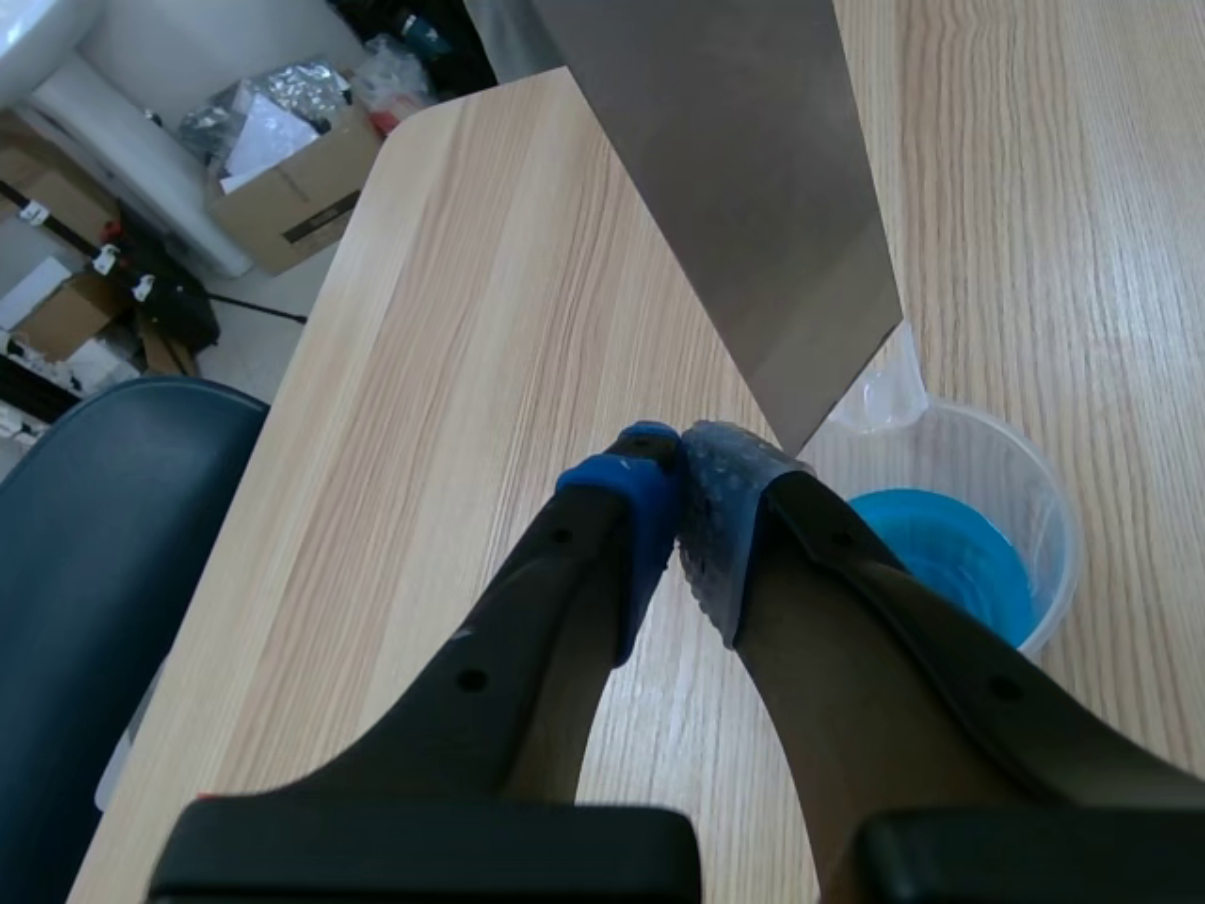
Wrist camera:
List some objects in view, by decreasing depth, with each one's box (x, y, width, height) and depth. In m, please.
cardboard box: [207, 105, 173, 168]; 1.901 m
clear plastic bag: [179, 58, 171, 108]; 1.895 m
clear plastic bag: [352, 34, 83, 102]; 1.881 m
cardboard box: [0, 111, 119, 134]; 1.819 m
cardboard box: [13, 273, 119, 89]; 1.758 m
dark blue chair: [0, 379, 267, 525]; 0.465 m
clear plastic cup: [800, 324, 281, 333]; 0.248 m
metal blade: [537, 0, 365, 454]; 0.109 m

